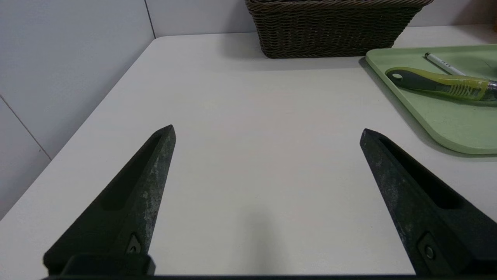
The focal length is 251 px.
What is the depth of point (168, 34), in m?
0.593
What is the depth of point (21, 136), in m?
0.259
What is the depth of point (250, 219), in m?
0.212
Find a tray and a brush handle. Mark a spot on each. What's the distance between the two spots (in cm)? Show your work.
Tray: pixel (446, 117), depth ≈ 30.5 cm
Brush handle: pixel (439, 82), depth ≈ 32.5 cm
Gap in the image plane ≈ 4.8 cm
Depth gap = 32.5 - 30.5 = 2.0 cm
Distance = sqrt(gap in the image plane^2 + depth gap^2) = sqrt(4.8^2 + 2.0^2) = 5.2 cm
